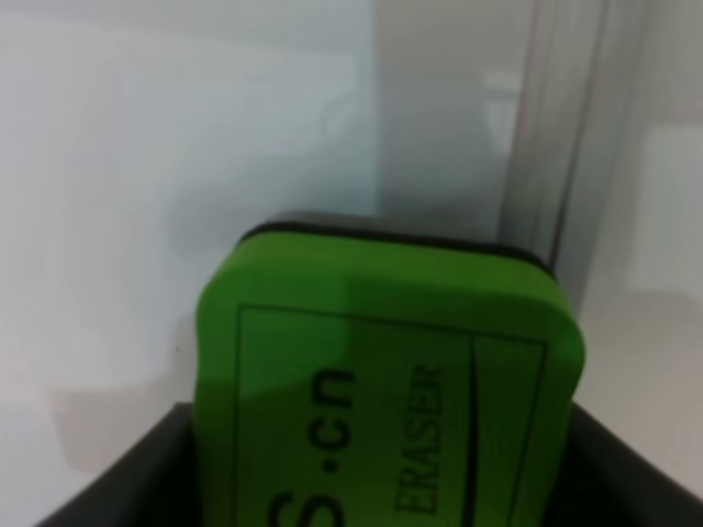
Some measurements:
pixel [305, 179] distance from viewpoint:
13.2 centimeters.
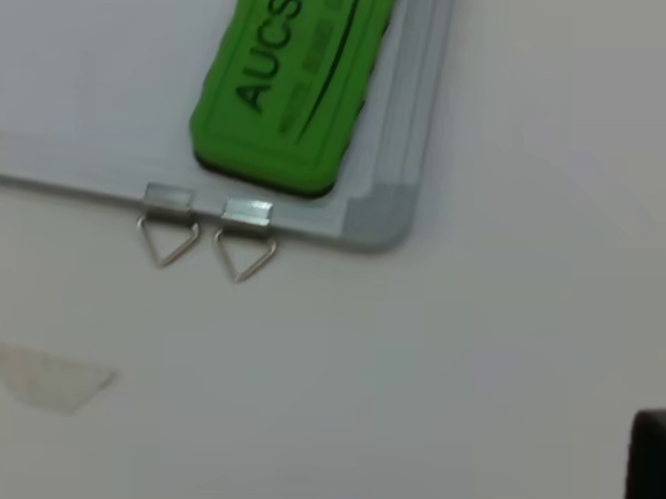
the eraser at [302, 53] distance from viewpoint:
36.3 centimeters.
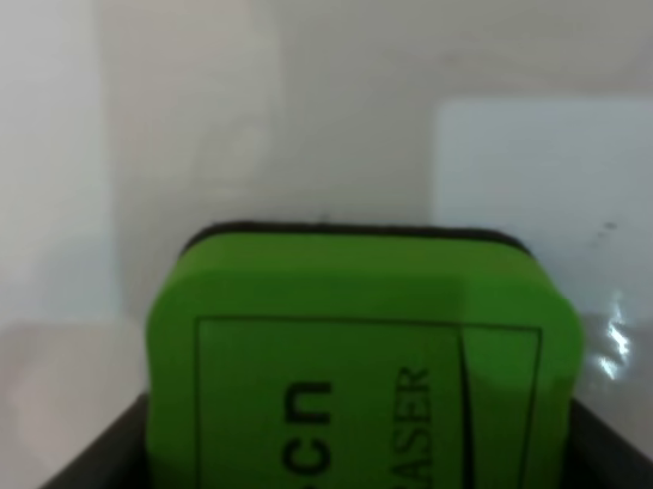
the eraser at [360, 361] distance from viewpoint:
9.0 centimeters.
